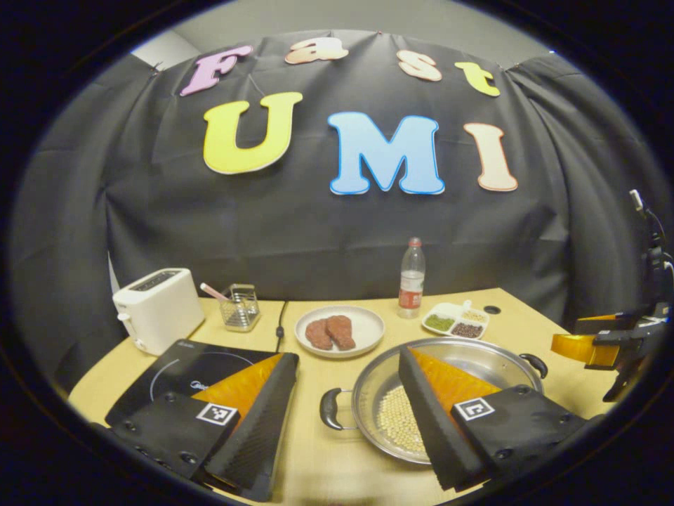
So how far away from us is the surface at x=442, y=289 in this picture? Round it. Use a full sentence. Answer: In camera coordinates, the surface at x=442, y=289 has a depth of 0.72 m.
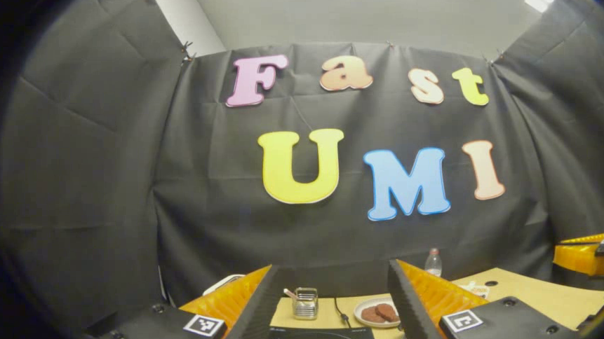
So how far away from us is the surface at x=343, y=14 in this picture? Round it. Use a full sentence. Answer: In camera coordinates, the surface at x=343, y=14 has a depth of 1.90 m.
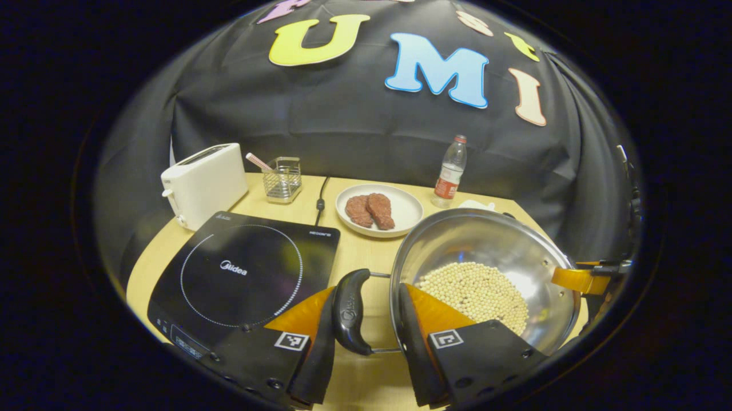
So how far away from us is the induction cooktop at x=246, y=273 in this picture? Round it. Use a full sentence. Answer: In camera coordinates, the induction cooktop at x=246, y=273 has a depth of 0.20 m.
